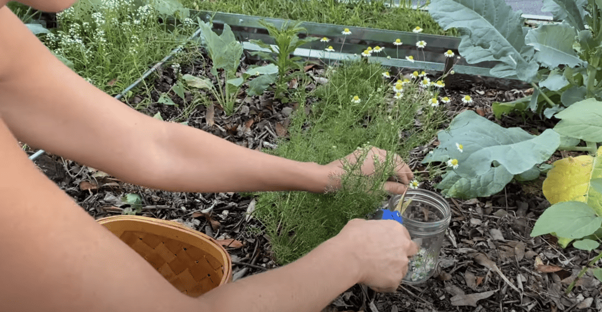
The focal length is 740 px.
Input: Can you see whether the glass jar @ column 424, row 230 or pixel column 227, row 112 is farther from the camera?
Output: Pixel column 227, row 112 is further.
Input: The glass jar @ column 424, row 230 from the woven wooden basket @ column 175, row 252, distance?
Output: roughly 34.2 cm
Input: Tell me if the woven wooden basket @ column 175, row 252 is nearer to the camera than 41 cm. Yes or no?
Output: no
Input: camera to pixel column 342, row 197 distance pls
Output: It's 95.2 cm away.
